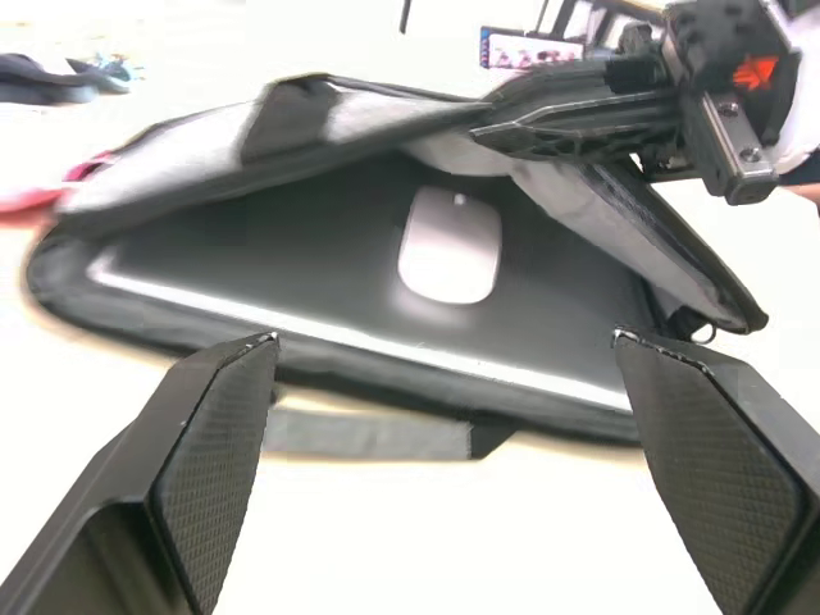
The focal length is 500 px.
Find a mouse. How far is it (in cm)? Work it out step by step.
Pixel: (449, 247)
Edge pixels: (402, 235), (499, 259)
Size in the image = √((499 - 402)² + (259 - 235)²) = 100 px
Physical size ≈ 6.1 cm
Distance from the camera = focal length × physical size / size in the image = 500 × 6.1 / 100 = 30.5 cm
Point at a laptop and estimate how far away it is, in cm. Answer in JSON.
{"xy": [386, 347], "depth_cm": 25.1}
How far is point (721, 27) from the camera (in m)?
0.186
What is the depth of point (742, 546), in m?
0.067
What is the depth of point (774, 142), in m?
0.192
